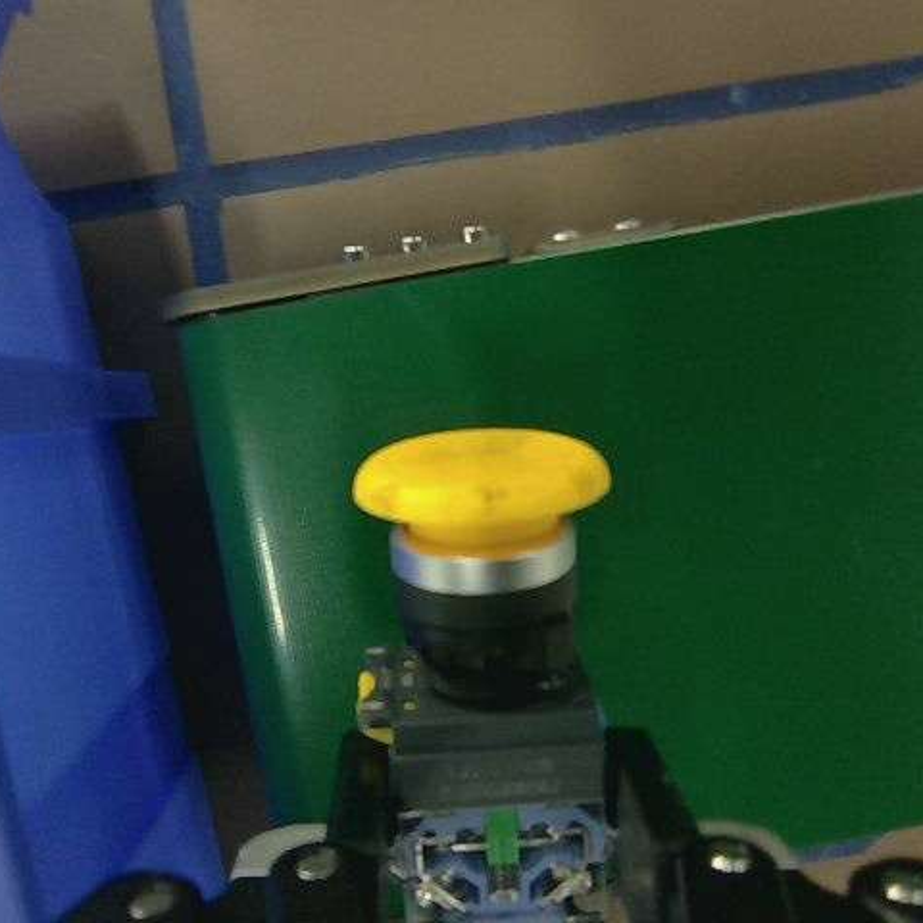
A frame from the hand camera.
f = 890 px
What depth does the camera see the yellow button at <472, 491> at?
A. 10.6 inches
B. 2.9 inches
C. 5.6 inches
C
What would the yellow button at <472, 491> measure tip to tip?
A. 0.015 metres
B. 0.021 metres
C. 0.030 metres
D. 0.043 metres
D
